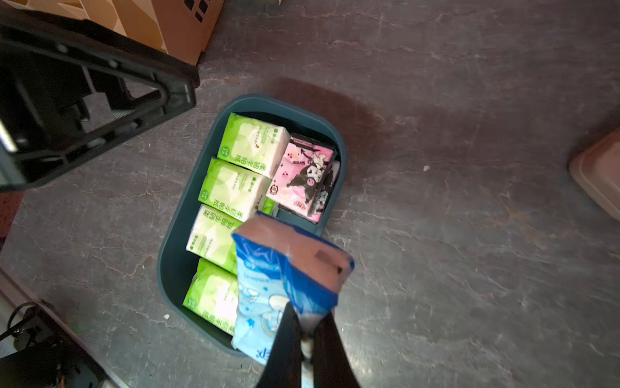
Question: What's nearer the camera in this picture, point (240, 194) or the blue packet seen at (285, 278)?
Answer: The blue packet seen at (285, 278)

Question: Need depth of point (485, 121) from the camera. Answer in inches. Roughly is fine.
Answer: 10 inches

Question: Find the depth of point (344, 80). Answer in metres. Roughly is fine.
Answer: 0.29 metres

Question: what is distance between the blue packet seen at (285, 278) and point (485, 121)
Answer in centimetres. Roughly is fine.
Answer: 28 centimetres

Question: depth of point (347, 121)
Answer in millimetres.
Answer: 282 millimetres

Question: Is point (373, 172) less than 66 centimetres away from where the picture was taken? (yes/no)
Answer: Yes

